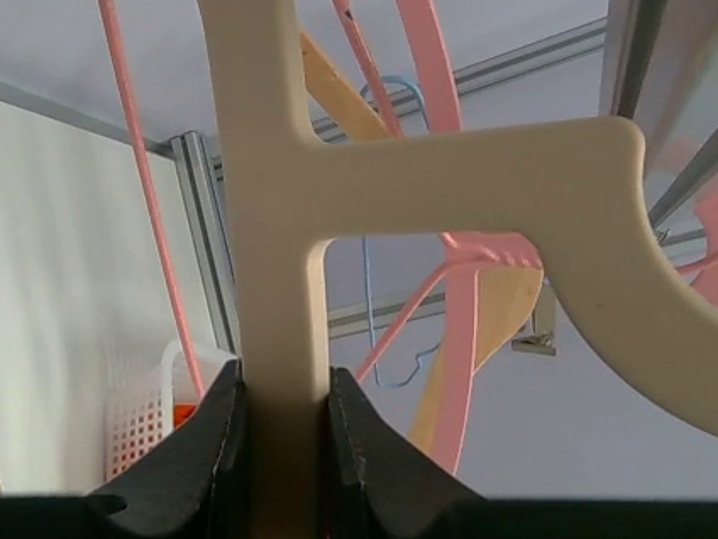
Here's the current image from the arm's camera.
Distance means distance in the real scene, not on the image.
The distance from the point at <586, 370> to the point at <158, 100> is 62.5 cm.
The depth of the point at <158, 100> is 79.1 cm.
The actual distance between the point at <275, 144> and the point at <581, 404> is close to 81.5 cm.
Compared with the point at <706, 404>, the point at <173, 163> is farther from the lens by 81.1 cm.
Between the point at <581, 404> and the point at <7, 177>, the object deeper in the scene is the point at <581, 404>.
